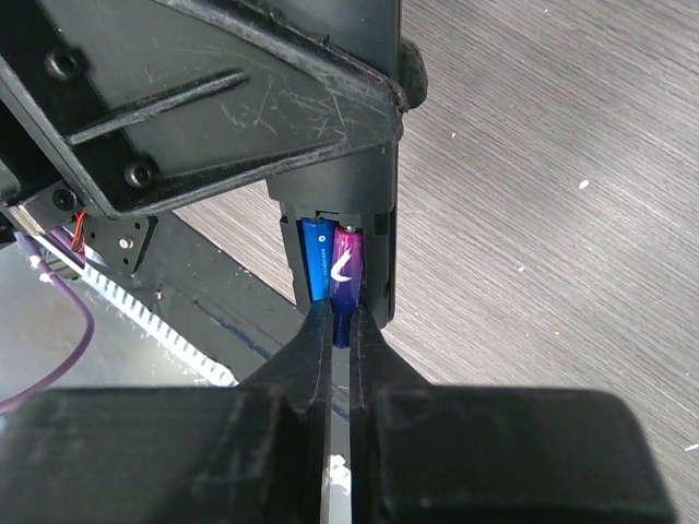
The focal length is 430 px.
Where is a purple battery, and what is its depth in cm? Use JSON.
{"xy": [347, 245], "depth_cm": 12.9}
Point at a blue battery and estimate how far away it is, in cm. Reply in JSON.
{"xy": [319, 229], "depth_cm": 12.8}
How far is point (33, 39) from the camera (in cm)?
9.6
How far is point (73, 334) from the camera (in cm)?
45.1
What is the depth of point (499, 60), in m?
0.237
